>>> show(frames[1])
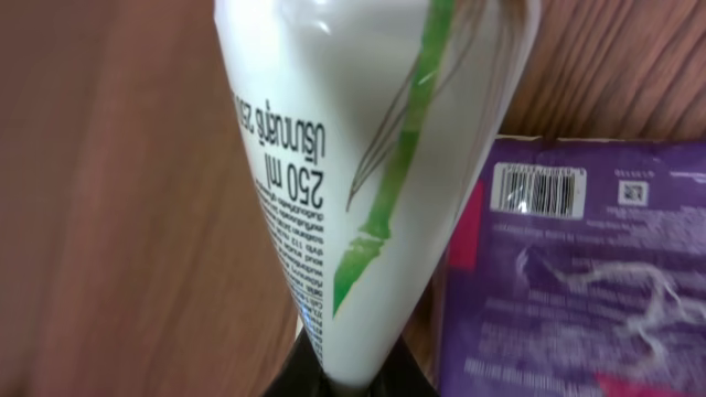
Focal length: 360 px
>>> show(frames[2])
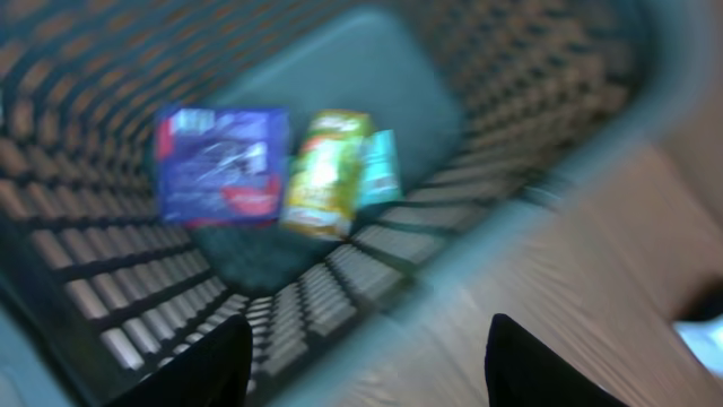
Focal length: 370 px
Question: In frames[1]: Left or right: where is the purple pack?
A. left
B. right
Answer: B

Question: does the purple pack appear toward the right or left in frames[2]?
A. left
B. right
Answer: A

